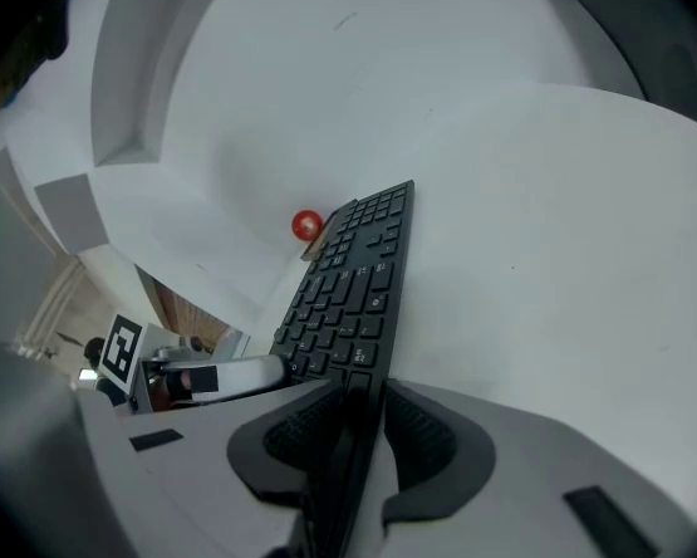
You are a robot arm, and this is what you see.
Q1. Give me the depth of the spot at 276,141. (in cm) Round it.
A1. 38 cm

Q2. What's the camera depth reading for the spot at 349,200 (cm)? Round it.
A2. 47 cm

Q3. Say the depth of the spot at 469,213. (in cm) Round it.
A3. 15 cm

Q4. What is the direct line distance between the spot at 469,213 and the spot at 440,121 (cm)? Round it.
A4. 30 cm

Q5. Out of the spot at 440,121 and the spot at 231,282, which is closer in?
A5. the spot at 440,121

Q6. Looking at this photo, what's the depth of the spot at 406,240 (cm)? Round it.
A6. 15 cm

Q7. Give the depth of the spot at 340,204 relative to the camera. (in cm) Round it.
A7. 48 cm

